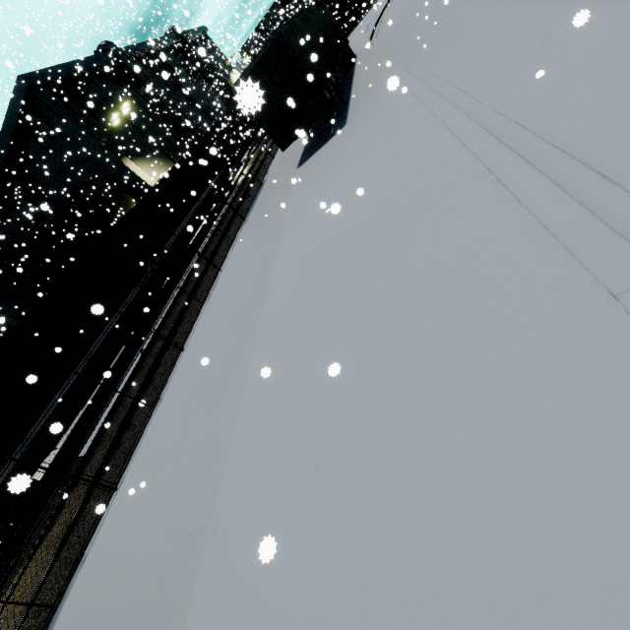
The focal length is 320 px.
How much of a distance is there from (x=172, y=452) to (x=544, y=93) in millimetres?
9641

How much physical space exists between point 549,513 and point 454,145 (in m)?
5.73

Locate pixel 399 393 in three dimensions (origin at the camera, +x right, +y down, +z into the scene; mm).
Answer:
(911, 847, 3408)

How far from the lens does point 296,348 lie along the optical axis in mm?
5320

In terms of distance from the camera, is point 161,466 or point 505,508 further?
point 161,466

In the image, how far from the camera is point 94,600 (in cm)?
550

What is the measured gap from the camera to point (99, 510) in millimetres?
5801

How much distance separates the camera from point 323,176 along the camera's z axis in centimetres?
1027

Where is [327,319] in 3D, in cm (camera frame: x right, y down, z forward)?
(20, 7, 520)

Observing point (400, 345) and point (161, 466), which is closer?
point (400, 345)

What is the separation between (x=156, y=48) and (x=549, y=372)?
54.6 metres

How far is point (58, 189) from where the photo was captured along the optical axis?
31000mm

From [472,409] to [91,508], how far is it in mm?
9024

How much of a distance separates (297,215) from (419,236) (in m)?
5.73

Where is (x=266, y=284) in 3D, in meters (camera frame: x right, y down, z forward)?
(-1.46, -0.90, 9.44)

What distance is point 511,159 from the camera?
429 centimetres

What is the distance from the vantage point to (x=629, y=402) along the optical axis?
211cm

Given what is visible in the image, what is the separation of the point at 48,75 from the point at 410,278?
36195 millimetres

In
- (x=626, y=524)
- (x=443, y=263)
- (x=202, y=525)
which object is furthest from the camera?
(x=202, y=525)

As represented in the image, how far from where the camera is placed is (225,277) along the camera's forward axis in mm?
12055

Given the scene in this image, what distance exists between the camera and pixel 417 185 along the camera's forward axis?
5.70 meters

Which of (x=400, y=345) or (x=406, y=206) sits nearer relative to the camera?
(x=400, y=345)

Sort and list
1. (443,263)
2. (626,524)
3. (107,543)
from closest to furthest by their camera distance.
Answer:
(626,524)
(443,263)
(107,543)
